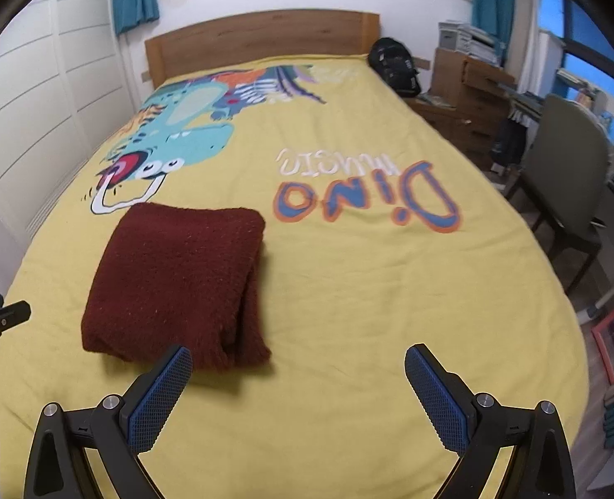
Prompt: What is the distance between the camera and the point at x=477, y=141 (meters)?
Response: I'd say 1.466m.

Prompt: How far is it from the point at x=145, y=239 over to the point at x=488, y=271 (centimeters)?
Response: About 52.5cm.

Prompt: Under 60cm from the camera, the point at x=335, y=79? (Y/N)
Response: N

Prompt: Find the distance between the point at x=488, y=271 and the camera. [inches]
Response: 13.8in or so.

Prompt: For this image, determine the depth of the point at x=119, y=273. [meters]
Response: Its depth is about 0.265m.

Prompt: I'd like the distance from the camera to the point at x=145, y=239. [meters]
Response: Approximately 0.296m.

